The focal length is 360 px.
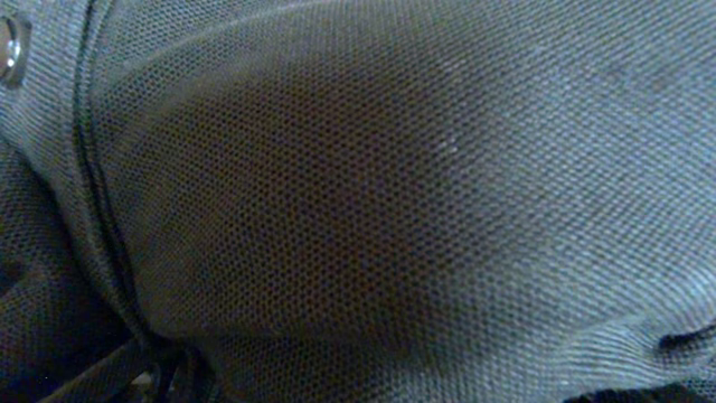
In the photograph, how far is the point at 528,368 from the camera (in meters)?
0.058

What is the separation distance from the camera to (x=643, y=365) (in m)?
0.059

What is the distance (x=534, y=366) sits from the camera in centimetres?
5.8

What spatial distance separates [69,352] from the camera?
6.7cm

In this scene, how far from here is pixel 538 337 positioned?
5.7 cm
